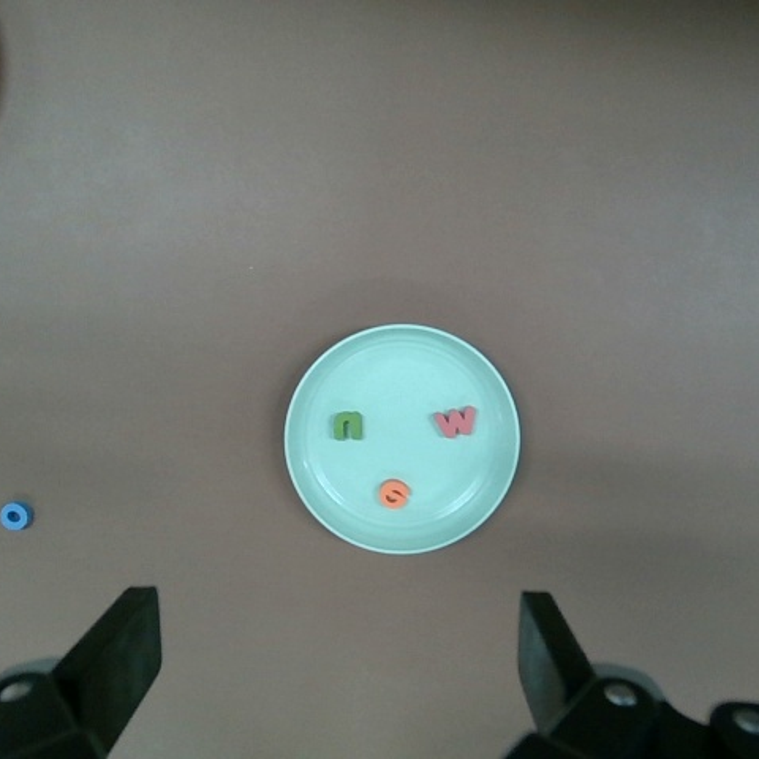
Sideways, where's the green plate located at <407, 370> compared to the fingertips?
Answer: Right 0.033m.
